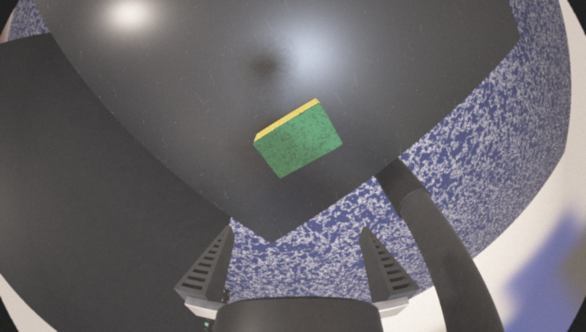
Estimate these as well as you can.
Please state the horizontal and vertical adjustment that aligns the gripper's axis with pixel x=400, y=122. A rough figure will do.
right by 18 centimetres, up by 3 centimetres
In the wrist-mounted camera's picture, how far above or below the tool's aim does pixel x=442, y=75 appear? A rough figure will do.
up by 12 centimetres
What is the projected distance from the fingertips to the sponge at x=297, y=139 along the approach direction? A rough figure will do.
about 17 centimetres
do i go right to grab pixel x=442, y=75? Yes or no?
yes
